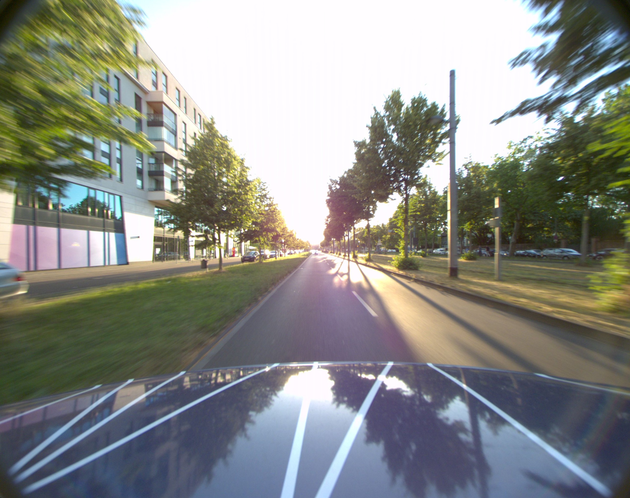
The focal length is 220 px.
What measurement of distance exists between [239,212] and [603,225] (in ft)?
203

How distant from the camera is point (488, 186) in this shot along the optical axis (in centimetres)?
2238

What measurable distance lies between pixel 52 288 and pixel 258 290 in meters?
9.99

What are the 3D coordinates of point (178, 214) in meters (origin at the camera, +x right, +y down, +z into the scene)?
(-7.42, -1.97, 11.92)

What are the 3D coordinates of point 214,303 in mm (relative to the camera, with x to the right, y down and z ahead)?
(-2943, 1518, 6426)

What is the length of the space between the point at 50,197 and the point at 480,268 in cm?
2116

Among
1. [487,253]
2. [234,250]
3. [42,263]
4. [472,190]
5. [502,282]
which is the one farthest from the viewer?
[234,250]

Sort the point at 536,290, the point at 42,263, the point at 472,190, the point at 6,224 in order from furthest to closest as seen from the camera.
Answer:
the point at 472,190
the point at 42,263
the point at 6,224
the point at 536,290

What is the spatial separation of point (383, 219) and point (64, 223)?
5129 centimetres

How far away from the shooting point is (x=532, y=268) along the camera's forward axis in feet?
49.4

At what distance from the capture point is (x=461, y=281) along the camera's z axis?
936 cm

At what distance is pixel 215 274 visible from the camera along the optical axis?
44.0ft

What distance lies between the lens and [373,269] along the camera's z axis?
1678 centimetres

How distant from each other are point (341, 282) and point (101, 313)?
8463 millimetres

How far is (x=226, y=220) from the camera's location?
12.8 metres

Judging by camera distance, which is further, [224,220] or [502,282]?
[224,220]

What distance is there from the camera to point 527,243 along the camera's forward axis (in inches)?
1706

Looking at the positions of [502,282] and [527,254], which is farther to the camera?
[527,254]

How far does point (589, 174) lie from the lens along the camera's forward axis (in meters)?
13.3

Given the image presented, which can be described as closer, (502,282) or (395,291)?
(395,291)

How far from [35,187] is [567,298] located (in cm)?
1480

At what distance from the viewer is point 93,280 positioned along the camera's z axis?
12263mm

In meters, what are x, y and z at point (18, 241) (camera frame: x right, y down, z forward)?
(-19.31, -0.63, 14.36)
